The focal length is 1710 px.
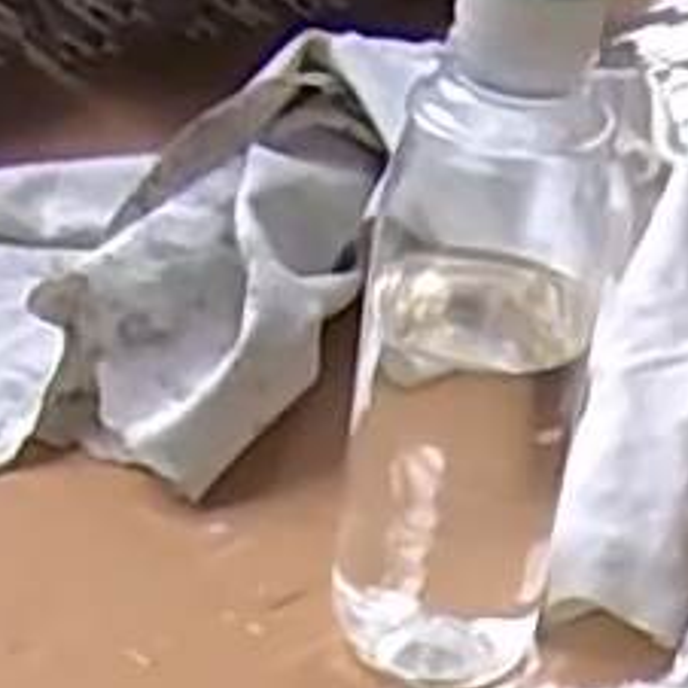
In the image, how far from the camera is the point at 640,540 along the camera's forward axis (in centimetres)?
48.3

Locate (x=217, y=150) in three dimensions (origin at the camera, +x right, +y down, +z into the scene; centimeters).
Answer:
(-4.5, -6.8, 61.5)

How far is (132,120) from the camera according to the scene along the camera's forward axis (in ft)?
2.501

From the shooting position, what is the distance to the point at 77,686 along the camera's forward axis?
453 mm

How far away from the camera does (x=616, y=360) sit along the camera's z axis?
53.0cm

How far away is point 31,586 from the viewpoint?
0.482 meters

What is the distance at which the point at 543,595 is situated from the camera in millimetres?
480

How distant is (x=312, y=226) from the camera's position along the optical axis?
0.589 metres

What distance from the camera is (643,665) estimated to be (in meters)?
0.472

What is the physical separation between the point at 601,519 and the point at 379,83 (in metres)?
0.203

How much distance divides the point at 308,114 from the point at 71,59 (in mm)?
185

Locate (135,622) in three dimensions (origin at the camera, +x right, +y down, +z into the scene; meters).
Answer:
(-0.058, 0.077, 0.474)

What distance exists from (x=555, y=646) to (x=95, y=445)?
16.1 cm

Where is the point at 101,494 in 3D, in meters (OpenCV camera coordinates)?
(-0.073, 0.046, 0.520)

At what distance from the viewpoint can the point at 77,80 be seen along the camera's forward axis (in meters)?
0.763
